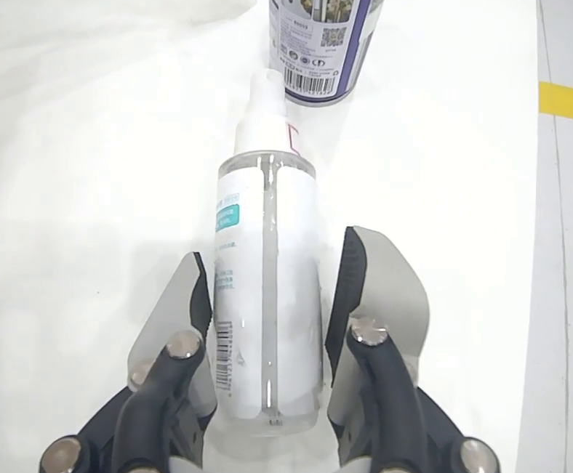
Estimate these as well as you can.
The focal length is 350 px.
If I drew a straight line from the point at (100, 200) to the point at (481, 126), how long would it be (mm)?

about 181 millimeters

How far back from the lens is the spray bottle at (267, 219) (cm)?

about 10.3 centimeters

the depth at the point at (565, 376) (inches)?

about 28.8 inches

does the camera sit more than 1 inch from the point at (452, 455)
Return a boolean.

true

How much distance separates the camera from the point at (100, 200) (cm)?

about 15.6 centimeters

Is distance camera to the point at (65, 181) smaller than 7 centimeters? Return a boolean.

false

